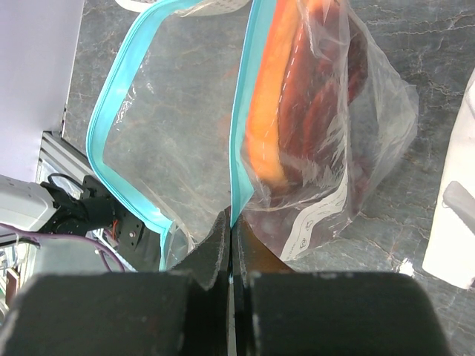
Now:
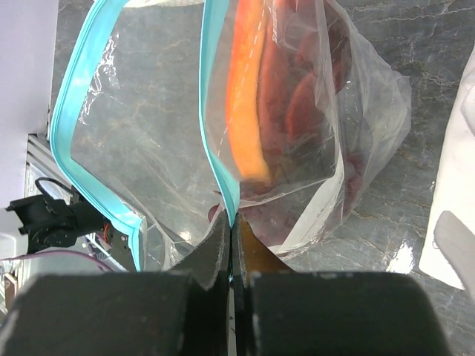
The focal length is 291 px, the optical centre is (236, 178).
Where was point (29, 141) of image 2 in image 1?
[43, 138]
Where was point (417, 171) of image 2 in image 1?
[422, 175]
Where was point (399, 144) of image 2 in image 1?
[406, 149]
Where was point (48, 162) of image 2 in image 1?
[61, 158]
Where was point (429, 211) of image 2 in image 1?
[433, 213]
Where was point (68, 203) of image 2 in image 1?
[78, 198]
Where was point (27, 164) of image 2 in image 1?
[40, 160]
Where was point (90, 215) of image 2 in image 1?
[99, 211]
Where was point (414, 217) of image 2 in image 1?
[419, 219]
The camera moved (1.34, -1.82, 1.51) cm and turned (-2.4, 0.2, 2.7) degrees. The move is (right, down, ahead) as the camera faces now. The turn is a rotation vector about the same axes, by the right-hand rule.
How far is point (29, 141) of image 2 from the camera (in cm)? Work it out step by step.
Same point in image 1: (43, 138)
Lens distortion: small
Corrected for the turn = (43, 138) rotated by (2.4, -0.2, -2.7) degrees = (38, 135)
Disparity in x = 38 - 29 = 9 px, too small to triangulate
Depth by eye: about 69.8 cm
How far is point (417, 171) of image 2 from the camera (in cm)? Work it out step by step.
Same point in image 1: (422, 175)
Lens distortion: small
Corrected for the turn = (422, 175) rotated by (2.4, -0.2, -2.7) degrees = (420, 154)
Disparity in y = 154 - 171 = -17 px
Pixels from centre = 154 - 178 = -24 px
Depth = (focal length * move down - pixels from centre * move ahead) / disparity = (291 * (-1.82) - (-24) * 1.51) / (-17) = (-529.62 - (-36.24)) / (-17) = -493.38 / (-17) = 29.0 cm
